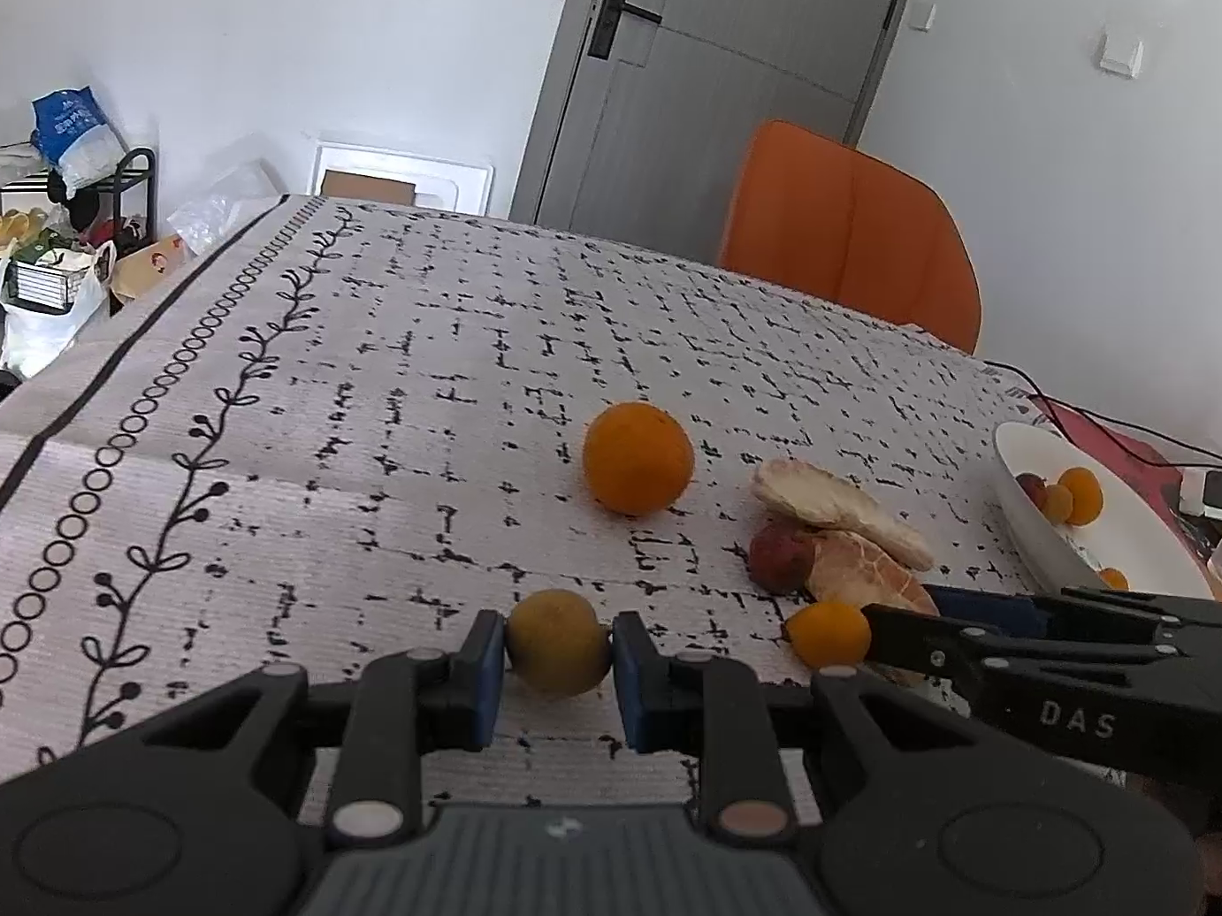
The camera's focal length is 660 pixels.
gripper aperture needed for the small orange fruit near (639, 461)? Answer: about 0.039 metres
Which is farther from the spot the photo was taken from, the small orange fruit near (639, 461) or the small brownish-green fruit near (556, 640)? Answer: the small orange fruit
